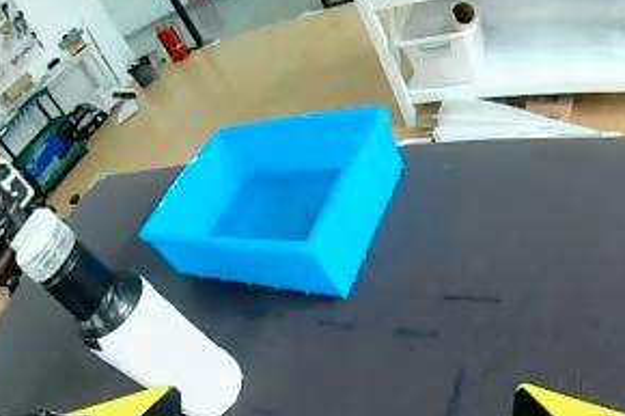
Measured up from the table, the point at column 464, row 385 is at 0.0 cm.
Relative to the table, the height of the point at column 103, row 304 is 14.1 cm.
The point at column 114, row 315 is 13.2 cm above the table.
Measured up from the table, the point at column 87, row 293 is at 15.4 cm.
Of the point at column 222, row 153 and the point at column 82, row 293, the point at column 82, row 293 is higher.
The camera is 28.1 cm above the table.
